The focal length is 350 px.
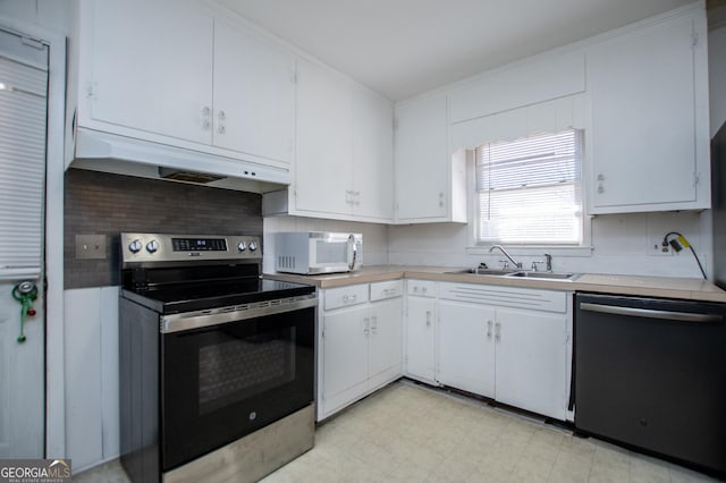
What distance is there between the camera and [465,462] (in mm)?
1822

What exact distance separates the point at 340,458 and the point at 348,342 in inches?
26.3

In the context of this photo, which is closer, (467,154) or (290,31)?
(290,31)

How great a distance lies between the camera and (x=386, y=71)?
2.74m

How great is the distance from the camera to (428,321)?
106 inches

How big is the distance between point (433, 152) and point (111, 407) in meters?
2.79

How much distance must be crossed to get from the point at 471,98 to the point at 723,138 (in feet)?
5.04

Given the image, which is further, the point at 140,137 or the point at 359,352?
the point at 359,352

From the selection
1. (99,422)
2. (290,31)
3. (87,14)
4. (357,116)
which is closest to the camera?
(87,14)

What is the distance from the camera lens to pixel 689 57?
2.00 meters

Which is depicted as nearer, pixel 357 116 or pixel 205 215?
pixel 205 215

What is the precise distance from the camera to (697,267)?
216cm

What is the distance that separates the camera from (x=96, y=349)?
1800mm

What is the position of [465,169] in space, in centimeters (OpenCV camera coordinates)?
(91, -64, 313)

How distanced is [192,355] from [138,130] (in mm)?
1066

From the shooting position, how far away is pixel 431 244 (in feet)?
11.0

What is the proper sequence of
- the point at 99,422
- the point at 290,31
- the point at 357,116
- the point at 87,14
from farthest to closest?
1. the point at 357,116
2. the point at 290,31
3. the point at 99,422
4. the point at 87,14

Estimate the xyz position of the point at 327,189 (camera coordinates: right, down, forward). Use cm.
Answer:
(-26, -38, 261)

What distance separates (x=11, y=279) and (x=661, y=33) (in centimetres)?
364

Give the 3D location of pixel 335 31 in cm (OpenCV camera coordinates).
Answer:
(-17, -132, 221)

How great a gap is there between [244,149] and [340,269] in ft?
3.23

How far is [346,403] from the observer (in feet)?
7.58

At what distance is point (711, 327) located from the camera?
5.46 ft
